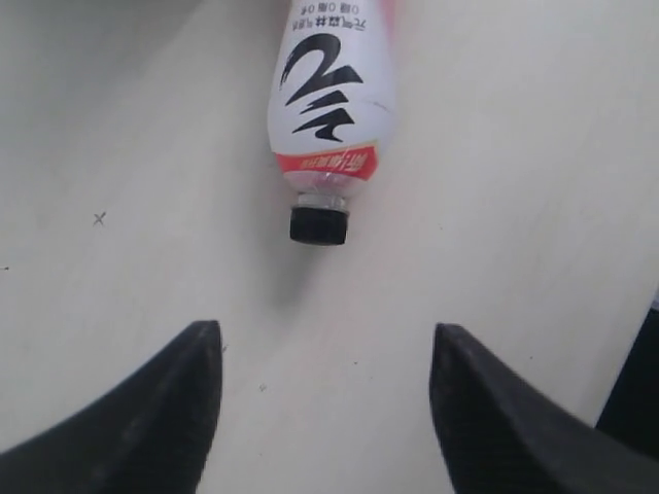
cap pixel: x=318, y=223
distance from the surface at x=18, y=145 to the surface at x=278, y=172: 152 mm
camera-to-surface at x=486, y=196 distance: 305 mm
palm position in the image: not in view
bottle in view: yep
